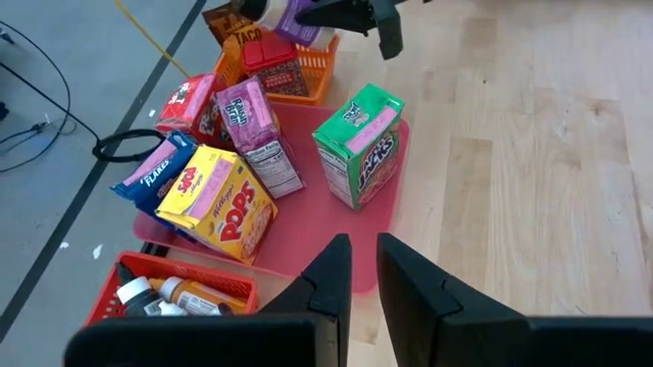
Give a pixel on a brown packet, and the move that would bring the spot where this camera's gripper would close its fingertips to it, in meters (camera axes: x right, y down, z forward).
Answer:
(229, 20), offset (-0.129, -0.216, 0.279)

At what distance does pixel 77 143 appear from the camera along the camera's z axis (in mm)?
1606

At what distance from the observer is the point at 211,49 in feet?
5.850

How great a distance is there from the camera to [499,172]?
0.371 m

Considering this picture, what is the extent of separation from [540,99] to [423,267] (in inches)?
16.71

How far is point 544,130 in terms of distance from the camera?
0.385m

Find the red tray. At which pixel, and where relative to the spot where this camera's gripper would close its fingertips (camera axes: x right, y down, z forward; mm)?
(318, 222), offset (-22, 22, 265)

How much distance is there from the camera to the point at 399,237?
35.5 cm

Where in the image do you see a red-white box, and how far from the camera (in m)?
(188, 102), 0.313 m

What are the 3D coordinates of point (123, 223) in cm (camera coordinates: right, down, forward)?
(-85.0, 15.3, 135.7)

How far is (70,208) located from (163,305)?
1.494m

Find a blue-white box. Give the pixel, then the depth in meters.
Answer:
[154,167], 0.283 meters

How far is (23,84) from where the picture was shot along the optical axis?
1.872m

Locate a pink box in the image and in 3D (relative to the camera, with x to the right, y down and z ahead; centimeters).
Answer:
(260,133), at (-5.9, -4.7, 28.6)

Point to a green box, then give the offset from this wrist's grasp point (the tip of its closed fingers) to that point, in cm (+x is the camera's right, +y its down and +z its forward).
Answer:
(357, 143), offset (1.3, -5.5, 16.2)

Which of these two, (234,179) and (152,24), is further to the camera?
(152,24)

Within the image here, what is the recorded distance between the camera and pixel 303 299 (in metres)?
0.064

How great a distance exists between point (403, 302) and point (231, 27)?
16.13 inches

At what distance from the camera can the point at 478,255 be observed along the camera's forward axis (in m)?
0.335

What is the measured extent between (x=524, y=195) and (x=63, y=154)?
6.381 feet

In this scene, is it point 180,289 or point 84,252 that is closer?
point 180,289

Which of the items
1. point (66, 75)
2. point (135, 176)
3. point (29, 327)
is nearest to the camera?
point (135, 176)

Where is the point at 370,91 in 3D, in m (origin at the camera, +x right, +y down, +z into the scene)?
(0.037, -0.084, 0.290)
